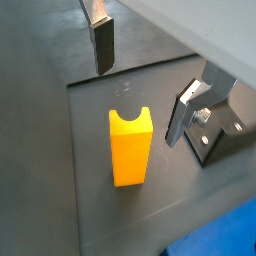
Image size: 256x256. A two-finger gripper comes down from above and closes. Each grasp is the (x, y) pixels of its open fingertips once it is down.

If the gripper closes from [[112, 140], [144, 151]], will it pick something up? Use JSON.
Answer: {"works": false, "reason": "too_narrow"}

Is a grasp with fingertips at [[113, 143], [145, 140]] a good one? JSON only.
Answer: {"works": false, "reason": "too_narrow"}

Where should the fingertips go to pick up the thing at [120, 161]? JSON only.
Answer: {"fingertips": [[96, 145], [161, 139]]}

